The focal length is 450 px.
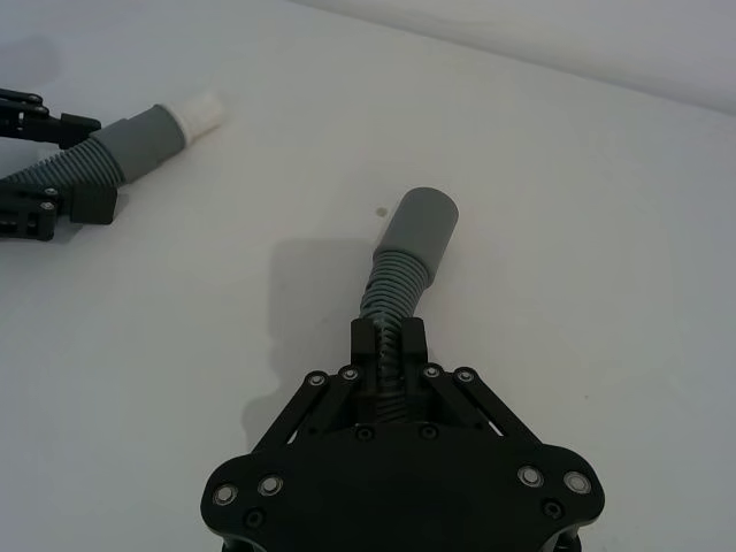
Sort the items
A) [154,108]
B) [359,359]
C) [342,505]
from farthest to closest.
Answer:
1. [154,108]
2. [359,359]
3. [342,505]

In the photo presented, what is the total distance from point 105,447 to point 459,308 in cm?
15.8

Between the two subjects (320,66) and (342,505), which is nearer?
(342,505)

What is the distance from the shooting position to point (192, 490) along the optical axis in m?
0.17

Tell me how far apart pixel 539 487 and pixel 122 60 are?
0.33 metres

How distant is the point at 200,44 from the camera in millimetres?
297

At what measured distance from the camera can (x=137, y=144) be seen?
8.85 inches

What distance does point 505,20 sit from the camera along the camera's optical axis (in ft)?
1.04

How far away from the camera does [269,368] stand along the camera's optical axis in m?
0.19

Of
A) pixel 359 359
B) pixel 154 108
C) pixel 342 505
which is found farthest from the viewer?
pixel 154 108

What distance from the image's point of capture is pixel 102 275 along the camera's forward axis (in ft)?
0.68

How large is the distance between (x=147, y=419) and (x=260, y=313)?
0.06 m

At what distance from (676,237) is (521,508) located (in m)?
0.20

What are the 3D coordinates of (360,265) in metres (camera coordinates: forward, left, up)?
(0.220, 0.005, 0.005)

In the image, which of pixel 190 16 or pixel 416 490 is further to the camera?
pixel 190 16

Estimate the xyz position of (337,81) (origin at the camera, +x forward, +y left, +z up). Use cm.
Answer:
(28.8, 2.1, 12.5)

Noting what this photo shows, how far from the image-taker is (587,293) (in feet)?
0.72

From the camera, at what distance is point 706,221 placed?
0.24 metres

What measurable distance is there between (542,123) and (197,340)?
232 mm

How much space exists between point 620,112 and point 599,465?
22.1 centimetres

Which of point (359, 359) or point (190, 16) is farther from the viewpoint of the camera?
point (190, 16)

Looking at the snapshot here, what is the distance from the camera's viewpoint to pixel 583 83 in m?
0.30

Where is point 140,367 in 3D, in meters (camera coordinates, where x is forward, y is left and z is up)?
(0.187, 0.096, -0.038)
